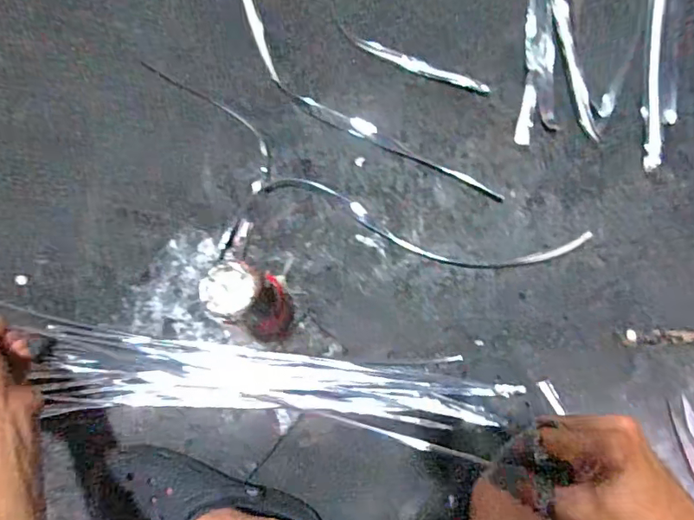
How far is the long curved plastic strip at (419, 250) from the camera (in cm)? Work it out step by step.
Edges: (258, 194), (574, 252)
Real size ≈ 37.6 cm
Size in pixels = √((574 - 258)² + (252 - 194)²) = 321 px
Focal length ≈ 500 px
Distance = focal length × real size / size in pixels = 500 × 37.6 / 321 = 58.6 cm
